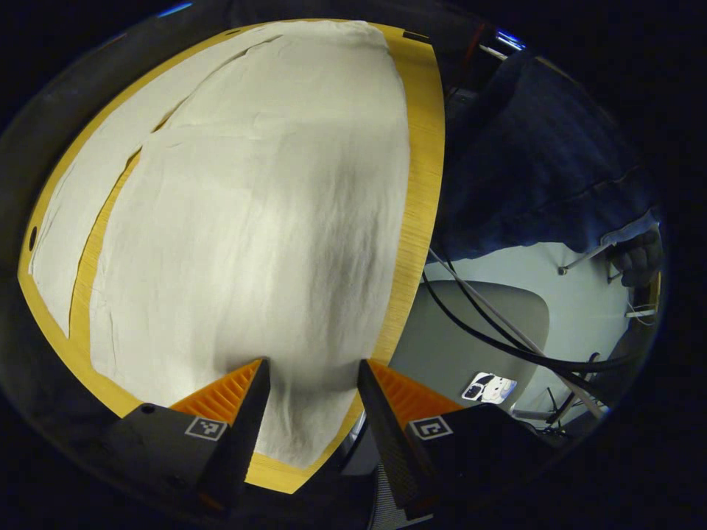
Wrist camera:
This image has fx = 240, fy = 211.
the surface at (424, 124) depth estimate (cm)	16.9
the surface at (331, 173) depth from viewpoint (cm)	15.4
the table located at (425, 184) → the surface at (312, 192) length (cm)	8.3
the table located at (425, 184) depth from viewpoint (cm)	16.0
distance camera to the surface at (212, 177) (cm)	14.4
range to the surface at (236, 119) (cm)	15.0
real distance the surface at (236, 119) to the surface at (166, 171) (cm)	8.1
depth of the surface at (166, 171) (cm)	13.8
